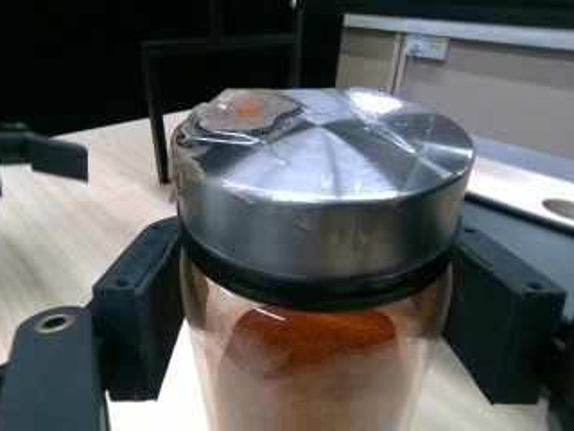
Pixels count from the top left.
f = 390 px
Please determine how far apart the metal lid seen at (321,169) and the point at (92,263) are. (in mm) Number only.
331
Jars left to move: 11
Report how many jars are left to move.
There are 11 jars left to move.
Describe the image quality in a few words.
Slightly soft and grainy
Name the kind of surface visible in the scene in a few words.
A light wood-grain tabletop
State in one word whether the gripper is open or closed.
Open
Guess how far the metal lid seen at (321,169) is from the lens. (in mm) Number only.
68
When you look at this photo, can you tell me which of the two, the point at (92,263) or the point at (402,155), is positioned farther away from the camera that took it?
point at (92,263)
